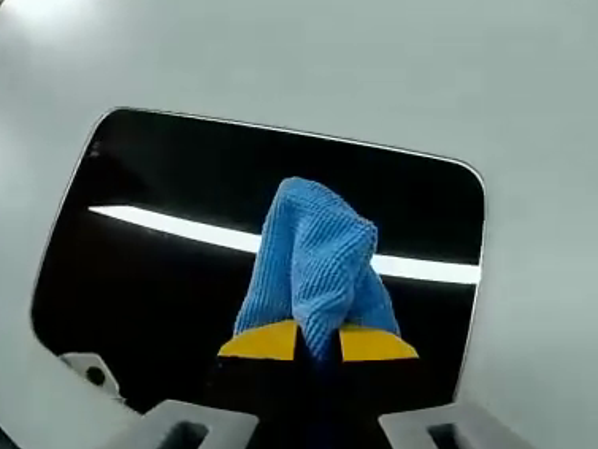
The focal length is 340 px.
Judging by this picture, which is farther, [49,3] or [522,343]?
[49,3]

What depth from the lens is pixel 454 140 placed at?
0.16 metres

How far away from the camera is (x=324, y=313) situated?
96 millimetres

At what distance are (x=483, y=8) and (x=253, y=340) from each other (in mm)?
255

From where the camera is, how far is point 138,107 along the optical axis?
0.612 feet

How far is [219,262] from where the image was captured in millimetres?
151

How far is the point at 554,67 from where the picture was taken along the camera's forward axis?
16.1cm

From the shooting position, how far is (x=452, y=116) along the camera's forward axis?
0.525 ft

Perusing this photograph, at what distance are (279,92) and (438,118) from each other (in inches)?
3.50

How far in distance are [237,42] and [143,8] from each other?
117mm

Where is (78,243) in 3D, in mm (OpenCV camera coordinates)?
(-127, 16, 164)

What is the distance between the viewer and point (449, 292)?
5.28 inches

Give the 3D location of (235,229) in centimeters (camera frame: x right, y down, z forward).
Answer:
(-3.0, 0.3, 15.4)

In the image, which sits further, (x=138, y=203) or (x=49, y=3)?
(x=49, y=3)

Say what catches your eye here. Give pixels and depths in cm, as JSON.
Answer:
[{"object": "blue cloth", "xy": [313, 265], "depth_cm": 10.0}]

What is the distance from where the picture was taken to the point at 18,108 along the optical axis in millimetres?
213

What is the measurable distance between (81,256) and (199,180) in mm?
85

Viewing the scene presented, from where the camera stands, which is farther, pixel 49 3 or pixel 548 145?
pixel 49 3
